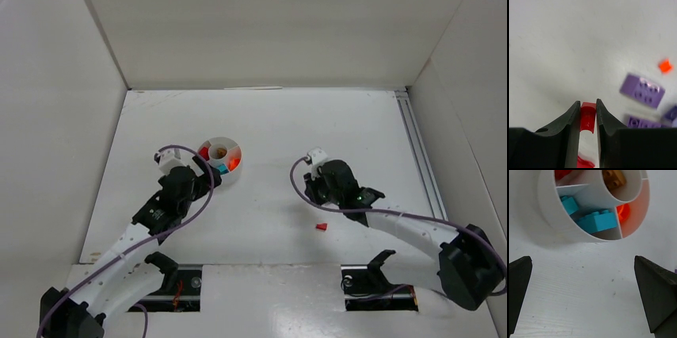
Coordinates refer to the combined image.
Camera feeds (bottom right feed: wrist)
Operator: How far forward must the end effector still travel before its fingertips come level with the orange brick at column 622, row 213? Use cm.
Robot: About 11.8 centimetres, forward only.
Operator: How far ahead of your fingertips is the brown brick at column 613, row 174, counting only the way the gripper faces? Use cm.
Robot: Looks like 12.3 centimetres.
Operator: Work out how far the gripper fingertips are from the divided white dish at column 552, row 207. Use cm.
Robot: Looks like 8.4 centimetres.
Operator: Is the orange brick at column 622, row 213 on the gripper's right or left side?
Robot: Hmm, right.
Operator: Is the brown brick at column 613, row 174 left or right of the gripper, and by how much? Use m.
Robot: I'd say 0.039 metres right.
